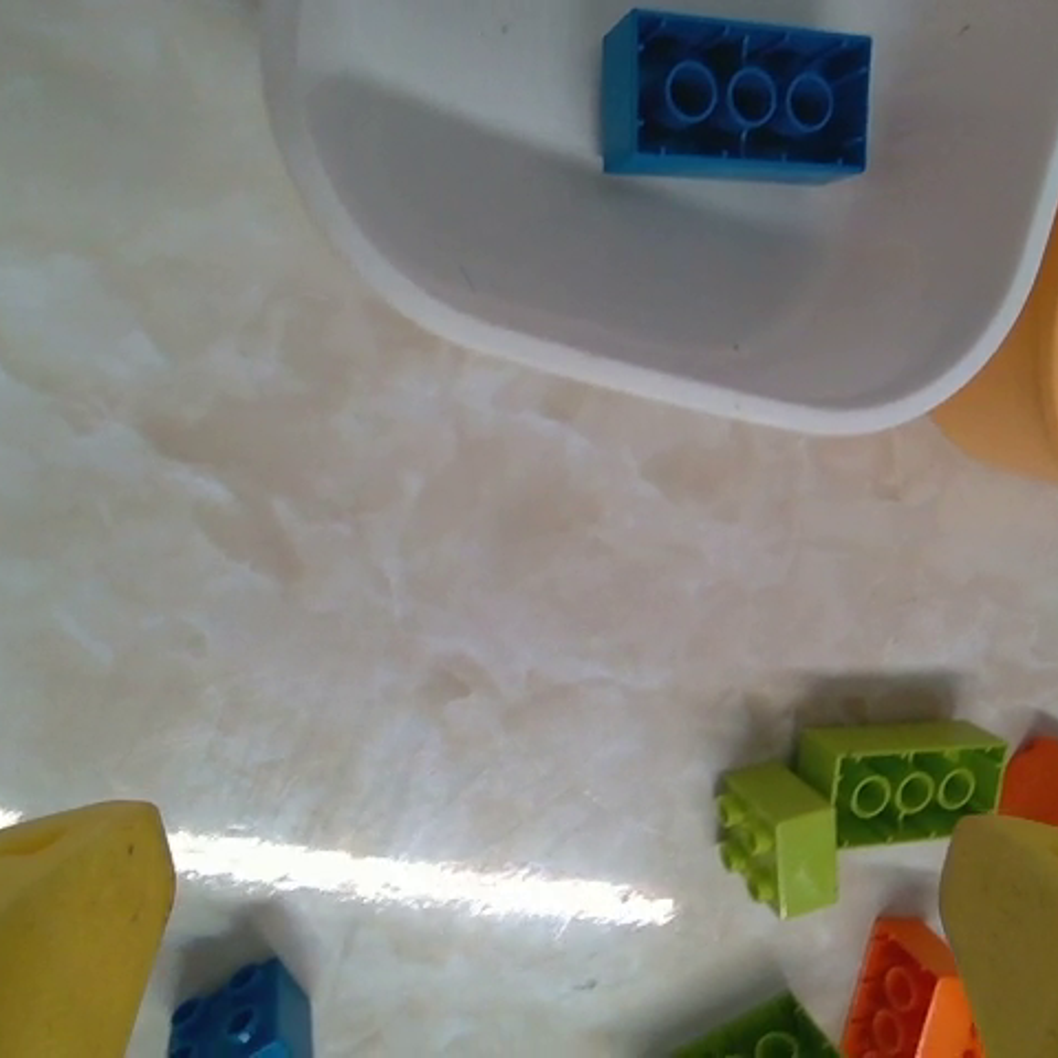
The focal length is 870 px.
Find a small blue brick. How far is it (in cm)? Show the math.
Position in the image: (254, 1015)
Endpoints: (177, 1008), (309, 1008)
Size in pixels = 309 - 177 = 132 px
Actual size ≈ 3.4 cm
Distance = focal length · actual size / size in pixels = 870 · 3.4 / 132 = 22.4 cm
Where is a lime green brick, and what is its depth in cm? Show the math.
Position in the image: (898, 781)
Endpoints: (900, 725), (907, 840)
Size in pixels = √((907 - 900)² + (840 - 725)²) = 115 px
Actual size ≈ 3.5 cm
Distance = focal length · actual size / size in pixels = 870 · 3.5 / 115 = 26.5 cm
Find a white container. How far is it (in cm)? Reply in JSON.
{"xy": [818, 309], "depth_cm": 23.5}
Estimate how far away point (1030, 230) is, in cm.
18.6
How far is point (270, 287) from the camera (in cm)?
20.4
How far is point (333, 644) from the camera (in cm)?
22.4
